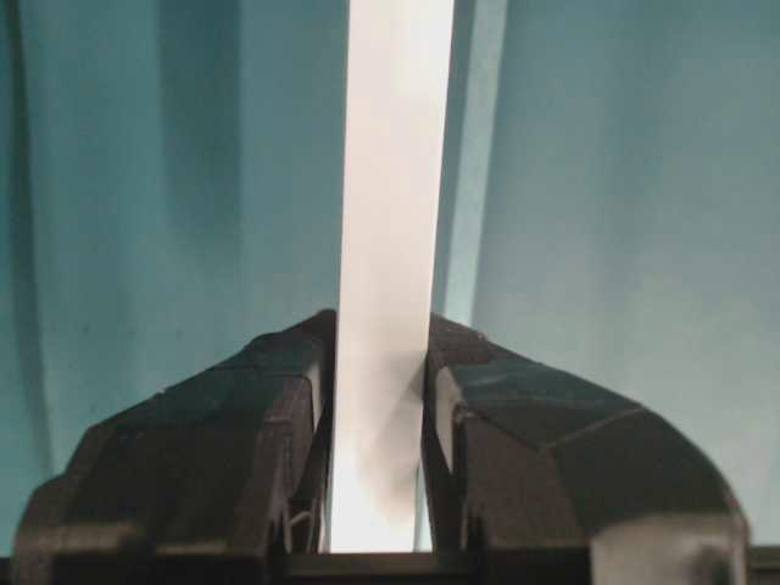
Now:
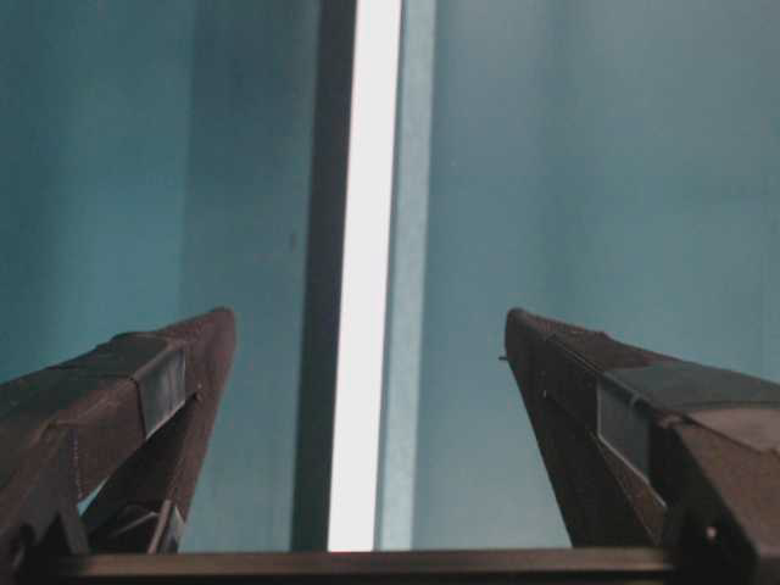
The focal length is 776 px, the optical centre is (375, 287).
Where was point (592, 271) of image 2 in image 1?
[665, 135]
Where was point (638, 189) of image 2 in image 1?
[725, 51]
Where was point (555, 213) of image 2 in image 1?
[634, 74]
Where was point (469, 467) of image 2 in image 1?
[523, 315]
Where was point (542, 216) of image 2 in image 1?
[621, 76]
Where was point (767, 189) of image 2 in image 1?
out of view
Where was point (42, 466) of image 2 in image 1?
on the gripper
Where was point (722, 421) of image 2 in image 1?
on the gripper
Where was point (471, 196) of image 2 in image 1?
[549, 54]
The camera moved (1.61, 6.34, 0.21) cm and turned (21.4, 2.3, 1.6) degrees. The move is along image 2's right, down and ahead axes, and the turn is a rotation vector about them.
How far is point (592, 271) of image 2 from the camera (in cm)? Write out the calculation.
In image 1: (665, 135)
Lens distortion: small
With the camera's turn undone = (665, 135) rotated by (-21.4, -2.3, -1.6) degrees = (628, 421)
Disparity in y = 421 - 271 = 150 px
Pixels from centre = 421 - 287 = 134 px
Depth = (focal length * move down - pixels from centre * move ahead) / disparity = (776 * 6.34 - 134 * 0.21) / 150 = (4919.84 - 28.14) / 150 = 4891.7 / 150 = 32.6 cm
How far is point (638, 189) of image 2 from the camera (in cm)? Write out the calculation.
In image 1: (725, 51)
Lens distortion: small
With the camera's turn undone = (725, 51) rotated by (-21.4, -2.3, -1.6) degrees = (672, 341)
Disparity in y = 341 - 189 = 152 px
Pixels from centre = 341 - 287 = 54 px
Depth = (focal length * move down - pixels from centre * move ahead) / disparity = (776 * 6.34 - 54 * 0.21) / 152 = (4919.84 - 11.34) / 152 = 4908.5 / 152 = 32.3 cm
